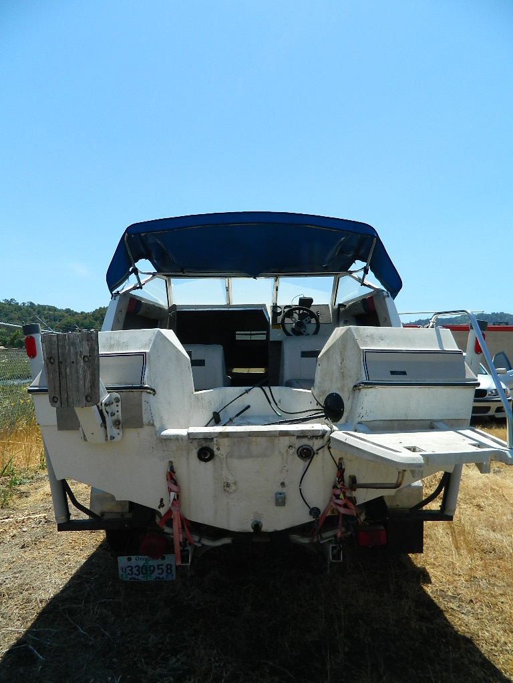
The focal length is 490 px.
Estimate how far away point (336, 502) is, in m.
2.345
